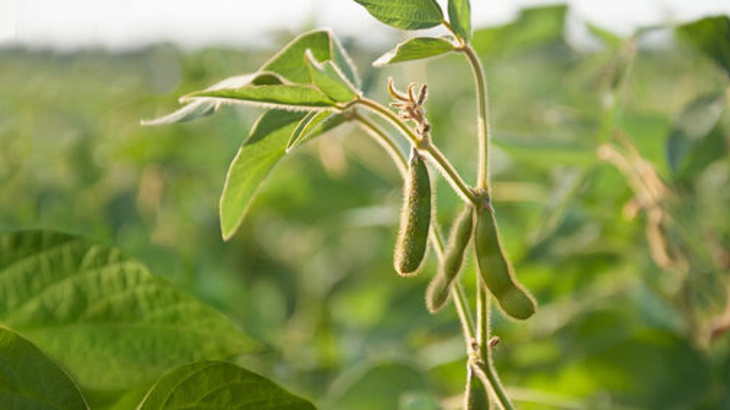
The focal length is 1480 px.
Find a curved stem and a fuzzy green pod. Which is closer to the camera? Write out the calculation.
Curved stem: at (434, 233), depth ≈ 55.7 cm
Fuzzy green pod: at (414, 218), depth ≈ 50.5 cm
Comparison: 50.5 < 55.7
Closer to the camera: fuzzy green pod
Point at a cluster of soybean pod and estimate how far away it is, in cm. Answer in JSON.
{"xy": [457, 237], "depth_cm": 51.2}
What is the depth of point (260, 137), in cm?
54.8
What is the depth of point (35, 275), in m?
0.549
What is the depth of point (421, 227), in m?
0.505
